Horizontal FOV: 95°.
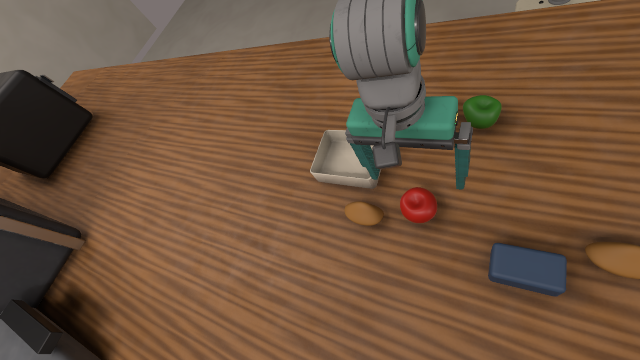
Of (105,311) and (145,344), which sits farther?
(105,311)

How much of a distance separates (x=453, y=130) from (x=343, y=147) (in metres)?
0.455

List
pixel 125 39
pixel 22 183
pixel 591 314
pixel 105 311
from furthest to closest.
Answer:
pixel 125 39 > pixel 22 183 > pixel 105 311 > pixel 591 314

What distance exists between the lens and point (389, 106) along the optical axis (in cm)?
31.5

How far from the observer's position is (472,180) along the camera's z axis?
613 mm

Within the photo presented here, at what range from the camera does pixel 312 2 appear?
273.2 cm

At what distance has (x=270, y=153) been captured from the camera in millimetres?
880

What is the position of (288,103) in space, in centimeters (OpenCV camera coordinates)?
(-10.2, -24.7, 95.5)

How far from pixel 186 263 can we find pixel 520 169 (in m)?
0.830

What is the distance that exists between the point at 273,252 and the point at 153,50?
3.951 m

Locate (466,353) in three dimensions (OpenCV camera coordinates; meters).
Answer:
(0.240, 0.284, 0.485)

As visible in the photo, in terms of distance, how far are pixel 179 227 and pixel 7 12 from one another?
3.566m

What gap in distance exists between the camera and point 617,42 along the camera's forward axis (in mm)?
631

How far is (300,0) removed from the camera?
2.835 meters

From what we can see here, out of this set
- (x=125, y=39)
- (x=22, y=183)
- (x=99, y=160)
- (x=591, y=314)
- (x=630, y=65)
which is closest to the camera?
(x=591, y=314)

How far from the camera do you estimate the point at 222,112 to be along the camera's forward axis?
1.075 meters

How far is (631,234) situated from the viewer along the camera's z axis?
475mm

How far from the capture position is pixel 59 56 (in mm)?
3128

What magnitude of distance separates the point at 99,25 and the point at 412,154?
4230 mm

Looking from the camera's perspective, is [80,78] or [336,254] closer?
[336,254]

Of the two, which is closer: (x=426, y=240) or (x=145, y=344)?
(x=426, y=240)

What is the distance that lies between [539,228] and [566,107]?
274mm

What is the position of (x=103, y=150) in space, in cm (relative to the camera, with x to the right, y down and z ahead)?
(-94.2, -12.8, 128.8)
